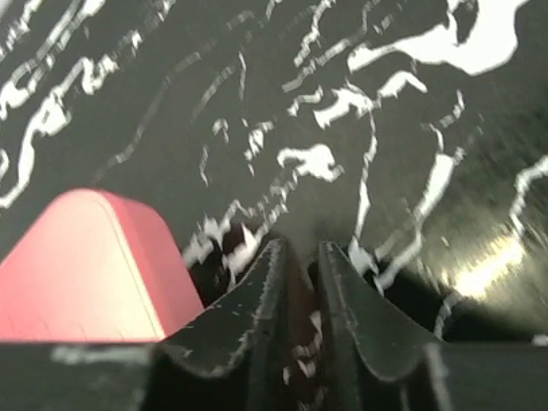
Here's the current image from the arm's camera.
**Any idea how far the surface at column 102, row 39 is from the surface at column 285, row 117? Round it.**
Approximately 0.12 metres.

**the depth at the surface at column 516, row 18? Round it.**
Approximately 0.13 metres.

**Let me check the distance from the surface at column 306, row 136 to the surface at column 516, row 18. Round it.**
Approximately 0.07 metres.

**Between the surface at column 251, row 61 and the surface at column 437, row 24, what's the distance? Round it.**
Approximately 0.07 metres.

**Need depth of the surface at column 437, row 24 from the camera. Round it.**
Approximately 0.15 metres.

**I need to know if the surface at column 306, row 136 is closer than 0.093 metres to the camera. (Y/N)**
N.

